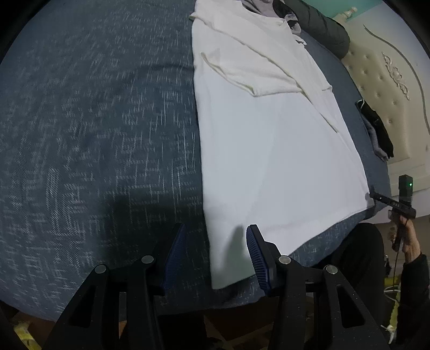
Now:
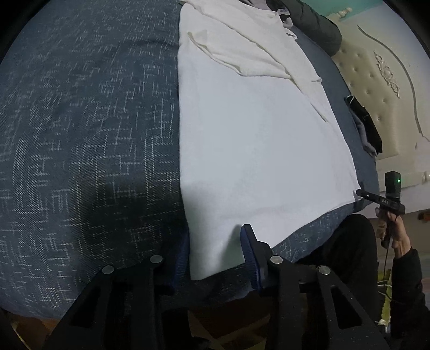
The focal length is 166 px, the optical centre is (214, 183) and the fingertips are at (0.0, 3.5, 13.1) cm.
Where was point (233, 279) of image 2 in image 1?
[247, 286]
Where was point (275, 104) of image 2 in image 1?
[287, 122]
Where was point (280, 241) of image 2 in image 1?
[290, 252]
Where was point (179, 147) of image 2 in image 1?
[202, 176]
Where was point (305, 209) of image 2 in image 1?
[314, 222]
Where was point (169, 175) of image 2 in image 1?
[194, 199]
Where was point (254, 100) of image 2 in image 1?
[267, 121]
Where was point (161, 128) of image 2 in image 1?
[185, 158]
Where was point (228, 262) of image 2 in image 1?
[244, 272]
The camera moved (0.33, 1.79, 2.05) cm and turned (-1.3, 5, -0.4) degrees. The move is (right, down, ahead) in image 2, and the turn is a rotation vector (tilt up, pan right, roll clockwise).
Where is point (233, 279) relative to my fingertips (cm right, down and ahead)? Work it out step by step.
Same point in image 1: (247, 286)
Lens distortion: too large to triangulate
Estimated depth ≈ 13.0 cm
Right of the camera ≈ 1.7 cm
Down from the camera ≈ 8.6 cm
Offset = (right, down, depth) - fingertips = (1.7, 8.6, 13.0) - (0.0, 3.5, 13.1) = (1.7, 5.1, -0.1) cm
If I closed now, would that point be between the fingertips? no
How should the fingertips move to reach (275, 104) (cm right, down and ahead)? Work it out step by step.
Same point in image 1: (287, 122)
Lens distortion: too large to triangulate
Estimated depth ≈ 21.2 cm
Right of the camera ≈ 9.0 cm
Down from the camera ≈ -11.7 cm
Offset = (right, down, depth) - fingertips = (9.0, -11.7, 21.2) - (0.0, 3.5, 13.1) = (9.0, -15.2, 8.1) cm
If I closed now, would that point be between the fingertips? no
